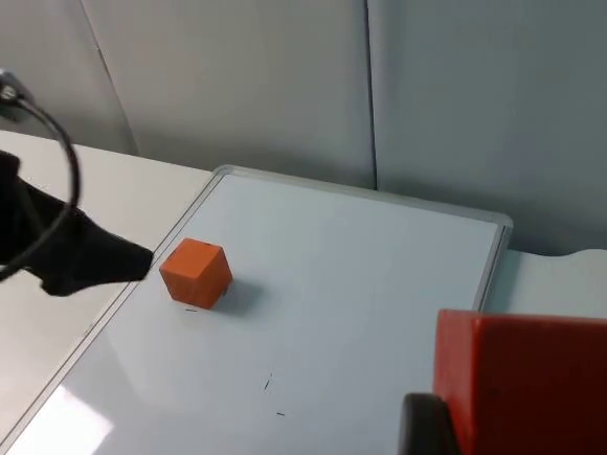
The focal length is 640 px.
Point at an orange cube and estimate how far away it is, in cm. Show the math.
Pixel: (196, 272)
Edge pixels: (175, 299), (221, 246)
Size in pixels = √((221 - 175)² + (299 - 246)²) = 70 px
Actual size ≈ 7.9 cm
Depth = focal length · actual size / size in pixels = 640 · 7.9 / 70 = 72.2 cm
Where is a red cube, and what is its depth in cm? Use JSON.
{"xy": [565, 402], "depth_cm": 9.7}
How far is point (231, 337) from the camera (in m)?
0.665
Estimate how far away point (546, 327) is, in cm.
9.8
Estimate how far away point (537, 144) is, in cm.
69.2
